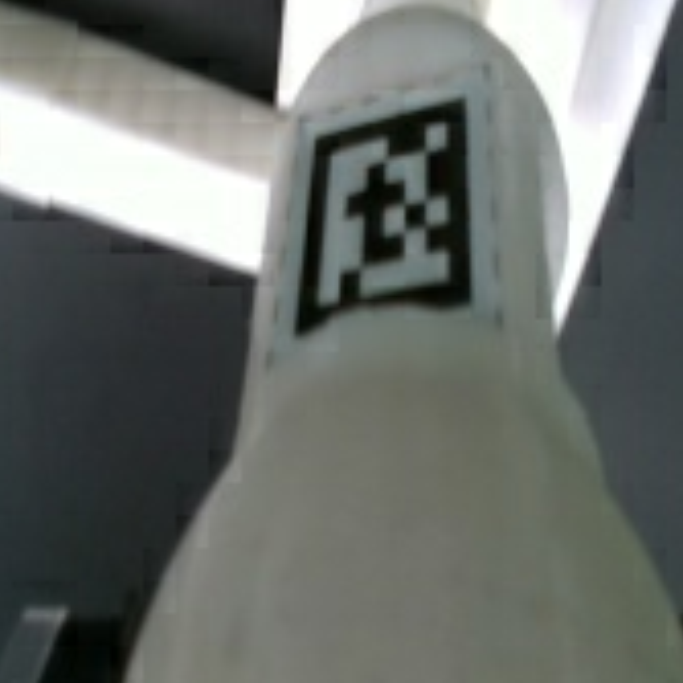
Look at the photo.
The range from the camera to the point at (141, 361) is 264 millimetres.
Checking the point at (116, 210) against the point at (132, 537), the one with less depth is the point at (116, 210).
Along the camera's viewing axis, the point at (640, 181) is 240 millimetres out.
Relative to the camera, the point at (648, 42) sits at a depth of 186 millimetres.
